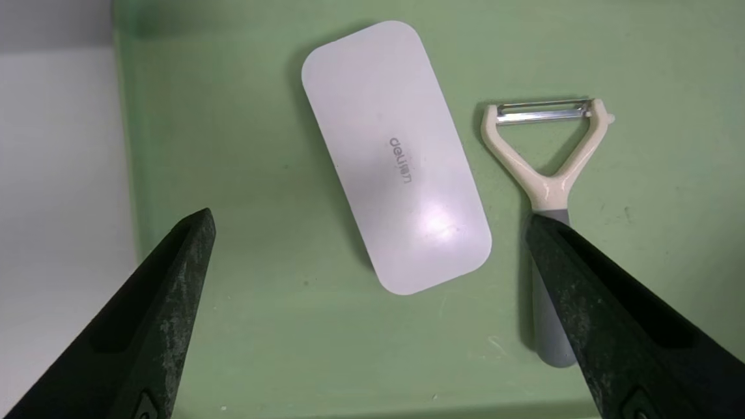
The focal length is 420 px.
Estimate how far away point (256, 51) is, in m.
0.228
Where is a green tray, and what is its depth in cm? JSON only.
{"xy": [329, 359], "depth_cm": 24.1}
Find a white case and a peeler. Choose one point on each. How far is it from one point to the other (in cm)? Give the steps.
White case: pixel (376, 98), depth ≈ 20.3 cm
Peeler: pixel (547, 187), depth ≈ 22.0 cm
Offset in the image plane ≈ 10.0 cm
Depth offset = 22.0 - 20.3 = 1.7 cm
Total distance = √(offset in the image plane² + depth offset²) = √(10.0² + 1.7²) = 10.1 cm
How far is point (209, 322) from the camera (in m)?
0.240
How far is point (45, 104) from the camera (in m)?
0.232
